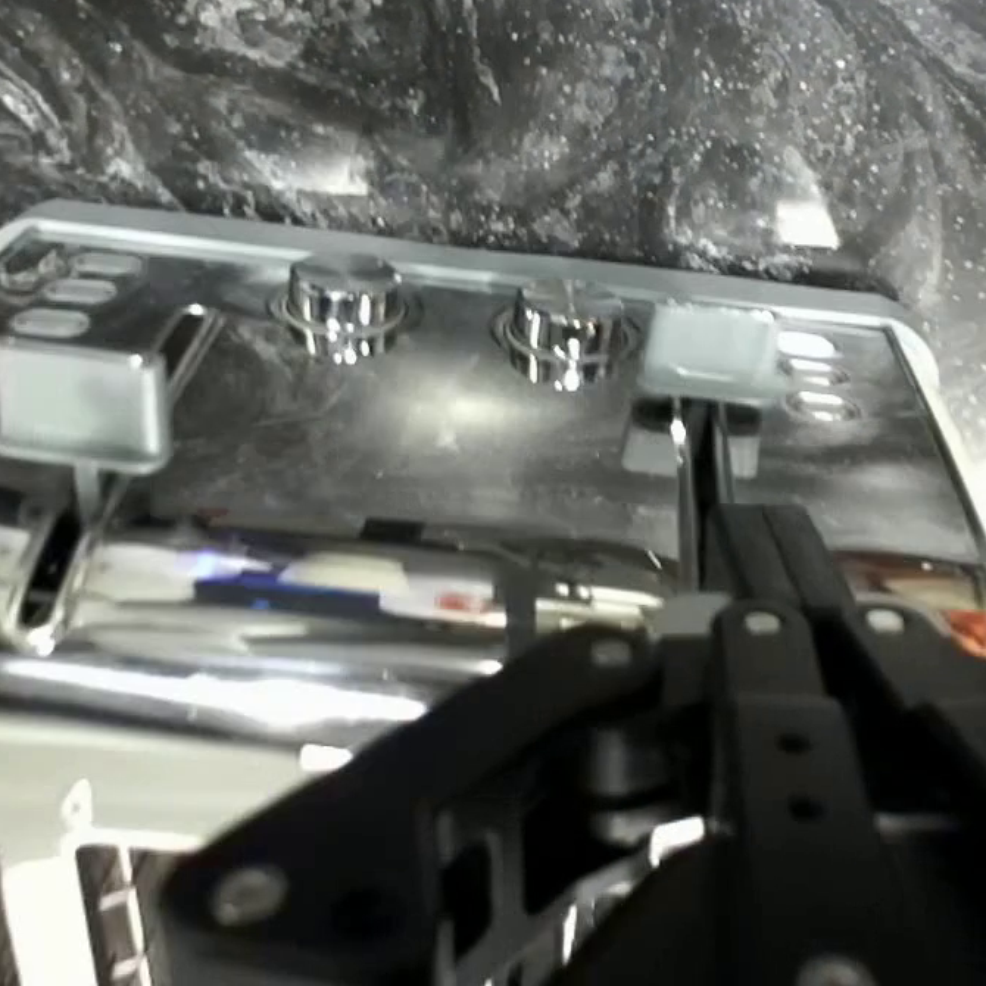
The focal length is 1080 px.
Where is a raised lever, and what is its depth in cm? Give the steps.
Position in the image: (80, 401)
Edge pixels: (71, 466), (86, 348)
Size in the image = sqrt((86 - 71)^2 + (466 - 348)^2) = 119 px
Actual size: about 2.3 cm
Distance = focal length * actual size / size in the image = 1080 * 2.3 / 119 = 20.9 cm
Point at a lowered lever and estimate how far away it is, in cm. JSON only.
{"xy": [713, 350], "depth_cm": 27.2}
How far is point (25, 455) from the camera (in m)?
0.197
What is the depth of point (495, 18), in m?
0.286
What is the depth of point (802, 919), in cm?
7.4
